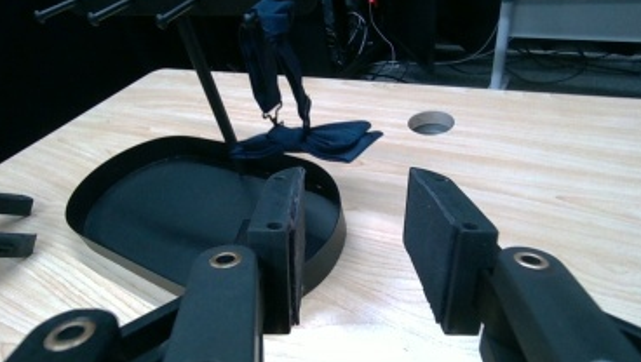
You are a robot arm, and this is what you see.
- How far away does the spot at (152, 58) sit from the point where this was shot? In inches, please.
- 53.5 inches.
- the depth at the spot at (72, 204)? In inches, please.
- 15.0 inches.
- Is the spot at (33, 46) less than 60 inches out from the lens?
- Yep.
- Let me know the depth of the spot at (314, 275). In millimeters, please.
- 272 millimeters.
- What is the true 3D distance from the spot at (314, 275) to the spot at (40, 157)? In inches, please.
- 18.9 inches.
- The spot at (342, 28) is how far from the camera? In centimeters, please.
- 180.4 centimeters.
